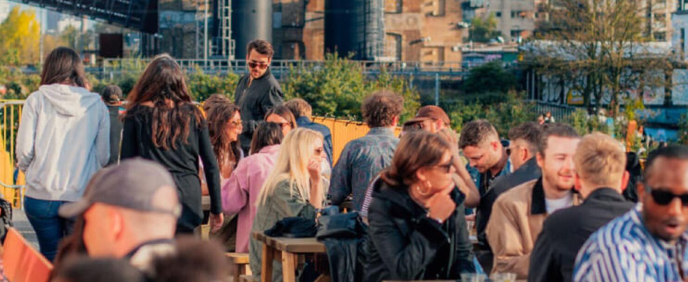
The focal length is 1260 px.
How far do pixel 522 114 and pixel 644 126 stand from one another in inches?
202

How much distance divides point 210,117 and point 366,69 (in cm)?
6074

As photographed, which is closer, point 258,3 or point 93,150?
point 93,150

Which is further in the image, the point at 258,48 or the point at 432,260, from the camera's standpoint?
the point at 258,48

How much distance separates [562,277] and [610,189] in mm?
518

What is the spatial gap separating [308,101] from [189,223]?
29648 millimetres

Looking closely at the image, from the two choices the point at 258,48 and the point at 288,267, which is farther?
the point at 258,48

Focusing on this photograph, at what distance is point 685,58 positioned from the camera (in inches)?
2521

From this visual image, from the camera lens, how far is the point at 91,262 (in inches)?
103

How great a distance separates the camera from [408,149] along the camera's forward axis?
6115mm

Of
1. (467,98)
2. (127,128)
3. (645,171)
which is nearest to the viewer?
(645,171)

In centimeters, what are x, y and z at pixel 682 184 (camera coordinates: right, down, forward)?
(118, 15, 449)

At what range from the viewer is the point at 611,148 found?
218 inches

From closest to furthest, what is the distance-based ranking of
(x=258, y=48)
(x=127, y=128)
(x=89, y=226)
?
(x=89, y=226), (x=127, y=128), (x=258, y=48)

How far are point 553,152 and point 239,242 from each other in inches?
118

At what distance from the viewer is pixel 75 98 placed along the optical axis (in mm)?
7763

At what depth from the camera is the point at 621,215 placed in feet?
17.7

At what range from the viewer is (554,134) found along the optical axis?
6.78 meters

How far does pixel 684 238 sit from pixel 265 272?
3.49 m

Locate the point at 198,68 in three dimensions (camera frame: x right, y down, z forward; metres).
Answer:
(-5.14, -2.59, 44.61)

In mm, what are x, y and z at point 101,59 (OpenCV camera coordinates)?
(-13452, -4517, 69516)

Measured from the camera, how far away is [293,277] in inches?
286

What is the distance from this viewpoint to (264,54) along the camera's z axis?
10481 millimetres
